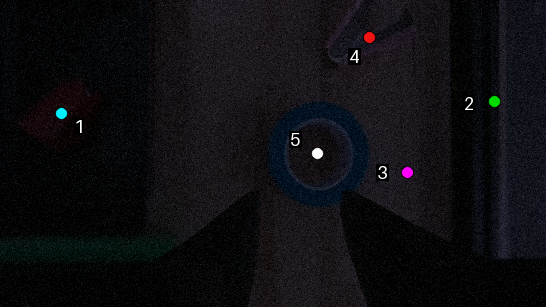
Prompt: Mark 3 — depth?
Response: 192 mm or so.

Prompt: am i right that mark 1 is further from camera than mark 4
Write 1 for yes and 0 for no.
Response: 0

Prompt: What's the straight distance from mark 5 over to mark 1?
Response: 151 mm

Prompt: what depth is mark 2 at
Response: It's about 178 mm away.

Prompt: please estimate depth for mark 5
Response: Somewhere near 186 mm.

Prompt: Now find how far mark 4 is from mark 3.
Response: Close to 95 mm.

